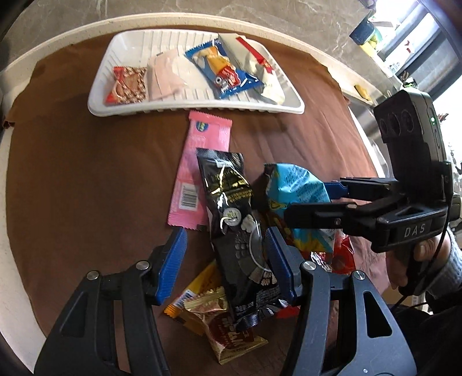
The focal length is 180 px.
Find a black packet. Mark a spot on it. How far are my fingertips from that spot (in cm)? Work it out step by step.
Where the fingertips would meet: at (225, 232), depth ≈ 13.1 cm
Black packet: at (251, 286), depth ≈ 11.0 cm
Forward = object depth − fingertip depth = 11.0 − 13.1 = -2.1 cm
Right of the fingertips ≈ 1.8 cm
Down from the fingertips ≈ 3.5 cm
Distance = √(forward² + right² + down²) = √((-2.1)² + 1.8² + 3.5²) = 4.5 cm
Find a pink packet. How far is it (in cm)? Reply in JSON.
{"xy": [209, 131], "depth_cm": 18.0}
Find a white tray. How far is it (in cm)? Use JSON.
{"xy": [132, 49], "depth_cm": 20.1}
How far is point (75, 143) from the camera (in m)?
0.133
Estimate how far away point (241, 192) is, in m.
0.149
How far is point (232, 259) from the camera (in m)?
0.121
